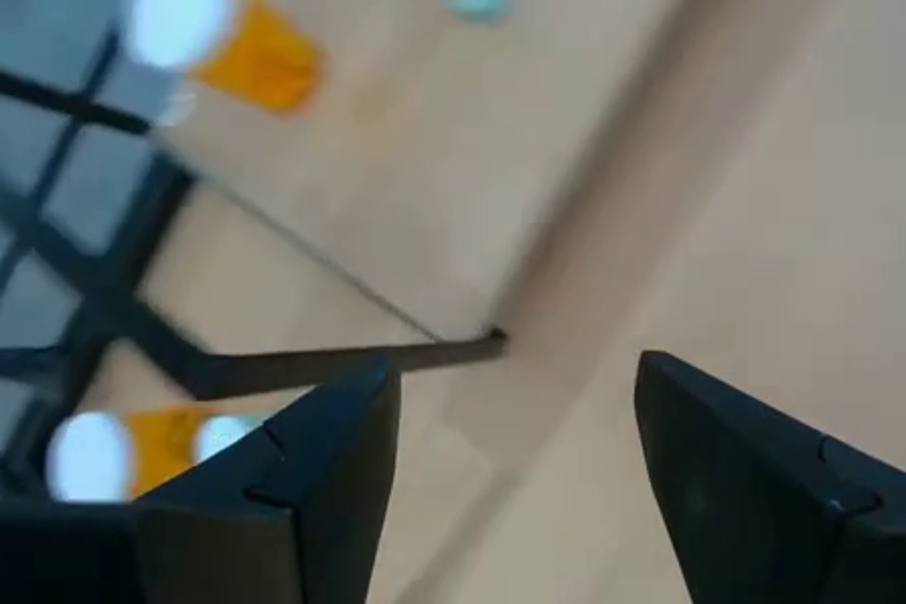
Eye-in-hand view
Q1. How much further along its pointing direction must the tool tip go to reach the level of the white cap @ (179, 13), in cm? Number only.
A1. 15

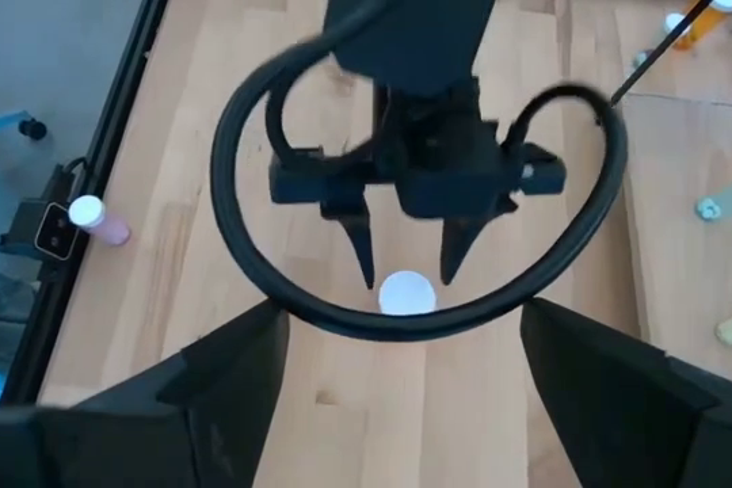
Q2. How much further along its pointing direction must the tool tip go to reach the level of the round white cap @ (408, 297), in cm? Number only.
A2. 22

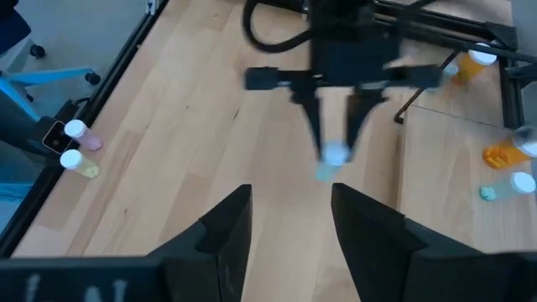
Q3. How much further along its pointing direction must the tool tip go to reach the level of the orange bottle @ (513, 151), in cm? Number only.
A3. 25

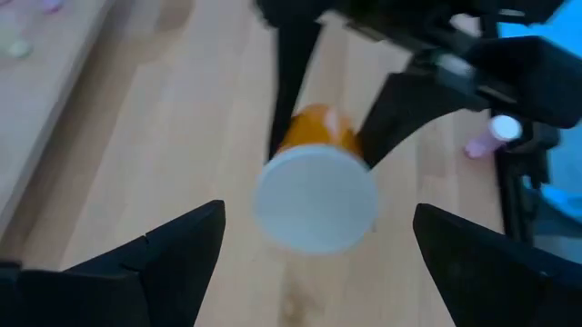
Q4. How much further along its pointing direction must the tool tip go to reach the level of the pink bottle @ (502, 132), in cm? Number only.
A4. 20

